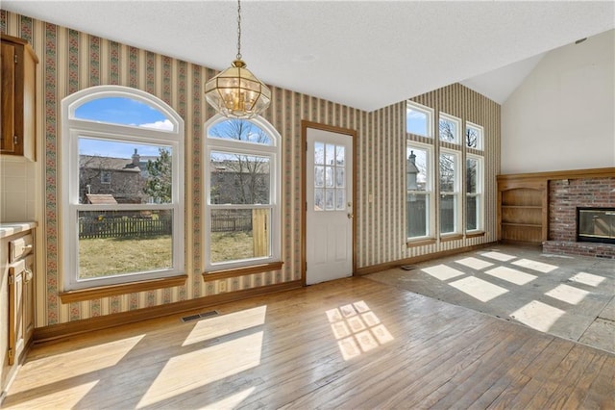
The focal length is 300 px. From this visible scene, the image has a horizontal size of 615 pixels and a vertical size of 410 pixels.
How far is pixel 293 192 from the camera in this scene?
3932mm

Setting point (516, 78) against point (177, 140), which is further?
point (516, 78)

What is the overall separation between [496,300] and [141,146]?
4.09 metres

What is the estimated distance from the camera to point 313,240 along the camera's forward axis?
413cm

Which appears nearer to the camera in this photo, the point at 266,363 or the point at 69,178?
the point at 266,363

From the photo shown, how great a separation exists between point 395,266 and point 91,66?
4.73m

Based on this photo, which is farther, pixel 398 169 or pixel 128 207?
pixel 398 169

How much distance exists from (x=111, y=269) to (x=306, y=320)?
6.10 ft

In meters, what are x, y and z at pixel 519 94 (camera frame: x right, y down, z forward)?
(5.11, -2.66, 7.34)

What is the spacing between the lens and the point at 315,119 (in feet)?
13.5

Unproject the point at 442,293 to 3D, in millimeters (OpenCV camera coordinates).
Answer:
(1647, 1073, 3707)

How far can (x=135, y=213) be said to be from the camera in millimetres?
2914

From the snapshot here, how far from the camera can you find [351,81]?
3.49 metres

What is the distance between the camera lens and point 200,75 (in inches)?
126

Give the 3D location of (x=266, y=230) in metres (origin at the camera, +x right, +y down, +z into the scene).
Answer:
(-0.51, 0.32, 3.80)

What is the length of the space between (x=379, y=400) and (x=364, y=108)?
3804 millimetres

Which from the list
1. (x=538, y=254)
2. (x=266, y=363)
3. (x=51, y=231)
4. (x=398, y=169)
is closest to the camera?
(x=266, y=363)

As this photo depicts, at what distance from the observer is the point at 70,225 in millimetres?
2586

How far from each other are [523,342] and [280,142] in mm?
3093

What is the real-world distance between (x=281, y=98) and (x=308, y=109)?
0.44 metres

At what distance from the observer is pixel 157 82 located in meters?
2.96

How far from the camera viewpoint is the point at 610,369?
2.01 m

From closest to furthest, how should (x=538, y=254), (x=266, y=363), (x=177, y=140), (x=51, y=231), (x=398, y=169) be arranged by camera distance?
(x=266, y=363) → (x=51, y=231) → (x=177, y=140) → (x=398, y=169) → (x=538, y=254)
